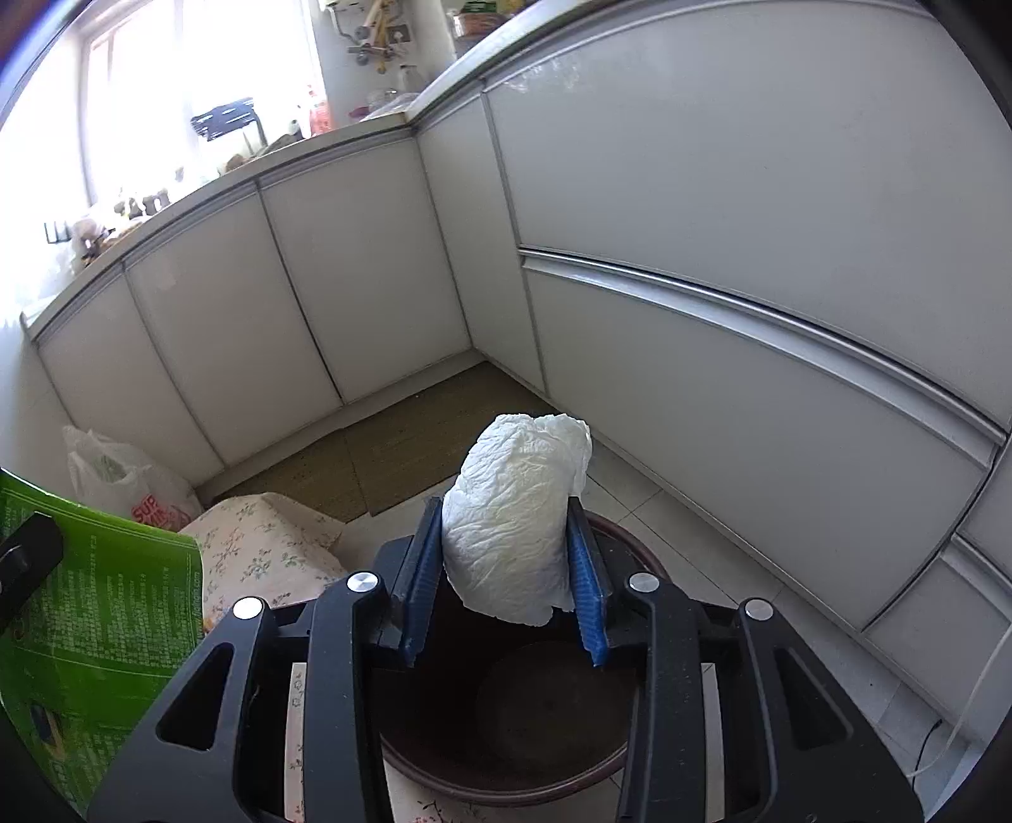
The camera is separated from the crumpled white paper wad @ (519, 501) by 0.101 metres.
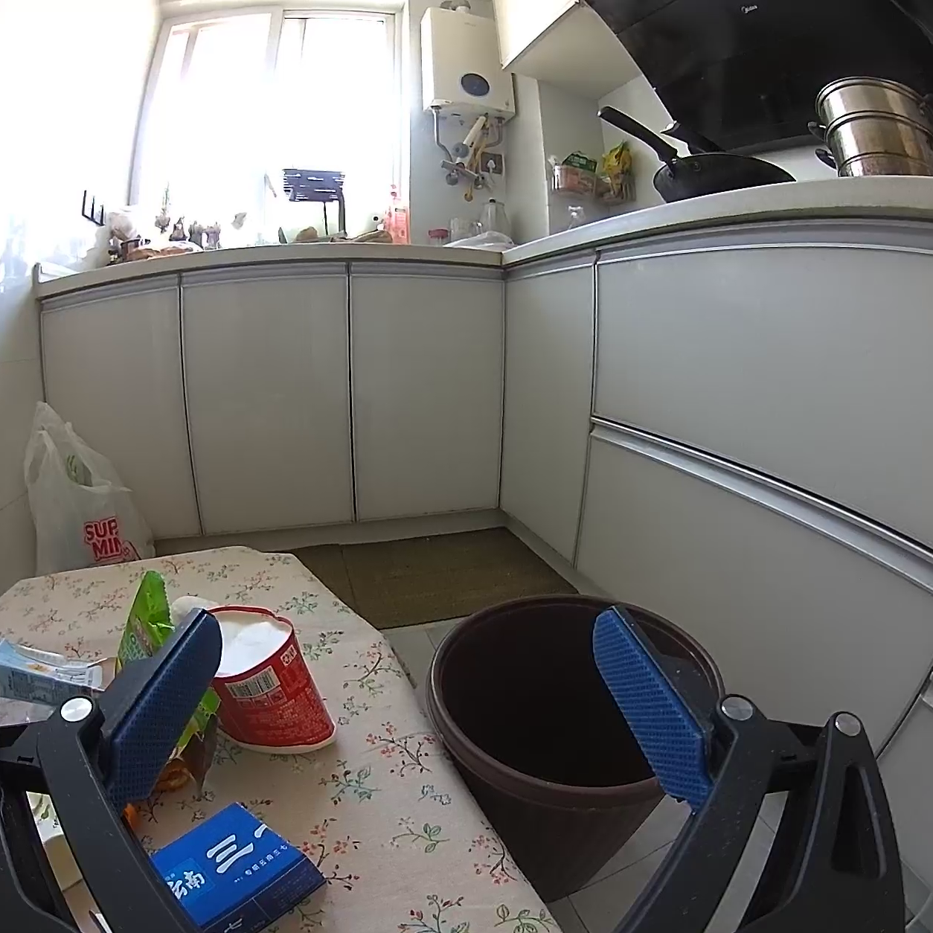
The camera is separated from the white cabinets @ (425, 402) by 1.134 metres.
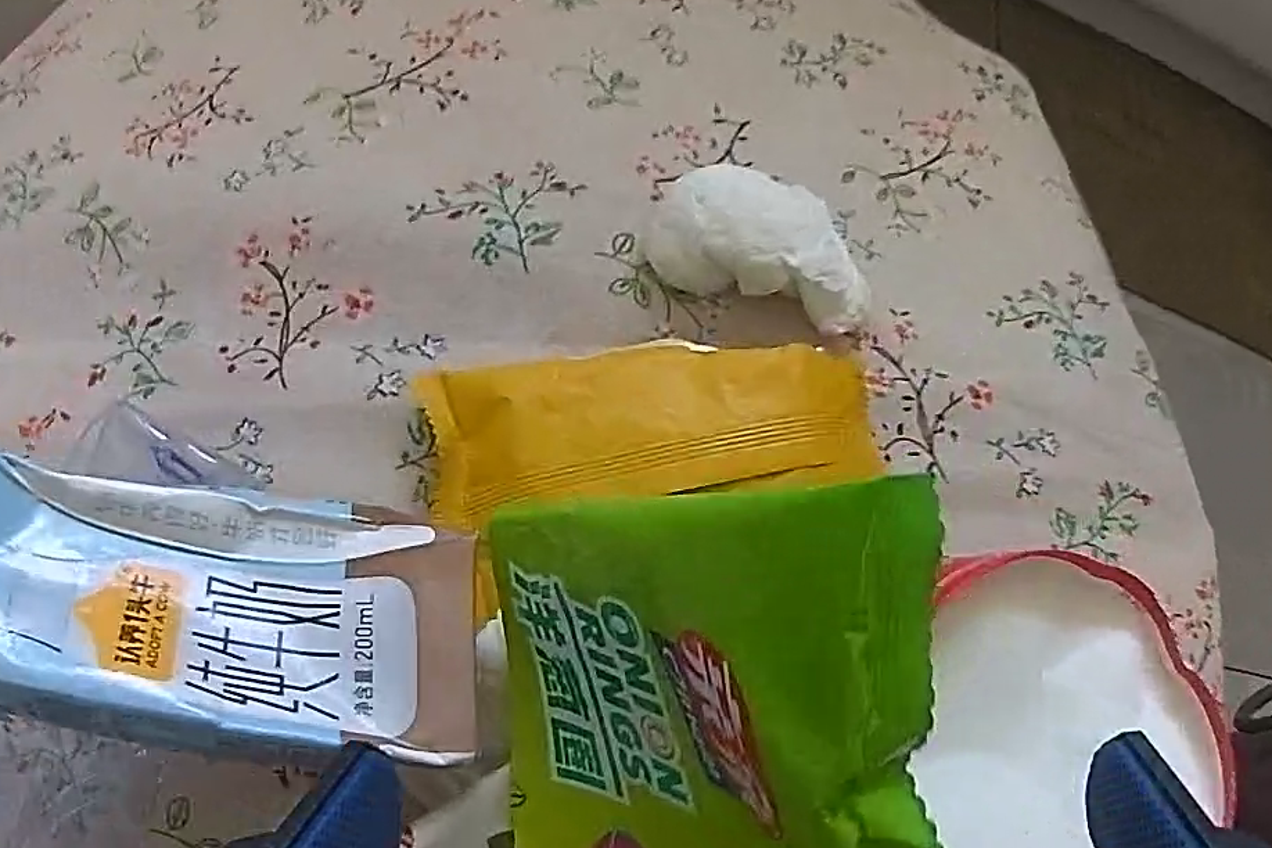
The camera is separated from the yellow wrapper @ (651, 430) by 0.226 metres.
